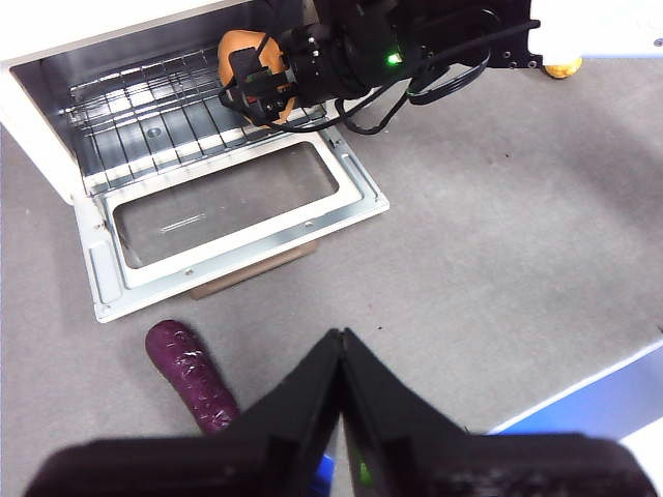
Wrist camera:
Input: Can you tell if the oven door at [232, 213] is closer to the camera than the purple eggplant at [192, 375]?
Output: No
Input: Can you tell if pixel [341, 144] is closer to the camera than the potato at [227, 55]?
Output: No
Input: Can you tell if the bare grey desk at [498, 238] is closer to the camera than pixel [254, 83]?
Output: No
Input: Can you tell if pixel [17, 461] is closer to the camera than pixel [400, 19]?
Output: No
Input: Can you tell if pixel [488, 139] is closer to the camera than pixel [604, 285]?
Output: No
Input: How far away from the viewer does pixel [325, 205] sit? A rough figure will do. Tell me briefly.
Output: Along the camera's viewing axis, pixel [325, 205] is 0.48 m out.
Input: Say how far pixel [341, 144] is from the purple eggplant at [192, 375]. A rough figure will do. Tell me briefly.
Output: The 3D distance between pixel [341, 144] and the purple eggplant at [192, 375] comes to 0.29 m.
